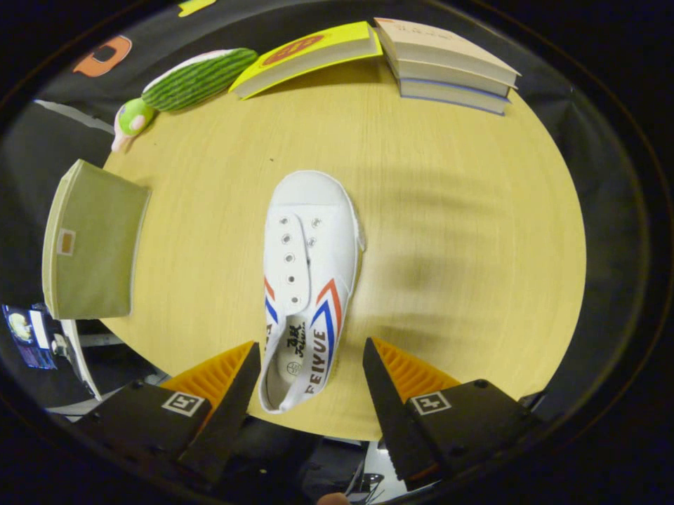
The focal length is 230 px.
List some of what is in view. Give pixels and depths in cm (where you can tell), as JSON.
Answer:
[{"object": "plush toy", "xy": [194, 80]}, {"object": "round wooden table", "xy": [453, 231], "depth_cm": 21.5}, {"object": "white shoe", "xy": [309, 280], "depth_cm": 17.6}, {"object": "green storage box", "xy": [91, 242]}]

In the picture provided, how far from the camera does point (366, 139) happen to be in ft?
0.811

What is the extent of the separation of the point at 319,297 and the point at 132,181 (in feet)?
1.766

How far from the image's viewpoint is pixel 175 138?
0.328 metres

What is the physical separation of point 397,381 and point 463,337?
5.72 inches

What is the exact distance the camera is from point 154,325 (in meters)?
0.248

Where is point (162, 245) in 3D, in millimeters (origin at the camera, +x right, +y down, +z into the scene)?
(-264, -13, 270)

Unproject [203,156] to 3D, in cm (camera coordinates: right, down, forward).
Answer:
(-21.5, -18.5, 29.2)

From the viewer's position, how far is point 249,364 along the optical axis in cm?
11.6

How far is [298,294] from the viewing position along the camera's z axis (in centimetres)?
17.3

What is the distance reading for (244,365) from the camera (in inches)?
4.23

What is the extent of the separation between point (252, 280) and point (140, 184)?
0.389 m

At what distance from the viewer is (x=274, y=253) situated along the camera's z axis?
182mm

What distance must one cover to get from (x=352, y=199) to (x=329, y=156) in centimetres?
7.3

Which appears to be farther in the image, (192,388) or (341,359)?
(341,359)

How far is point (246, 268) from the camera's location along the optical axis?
0.787 ft

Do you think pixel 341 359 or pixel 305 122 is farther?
pixel 305 122
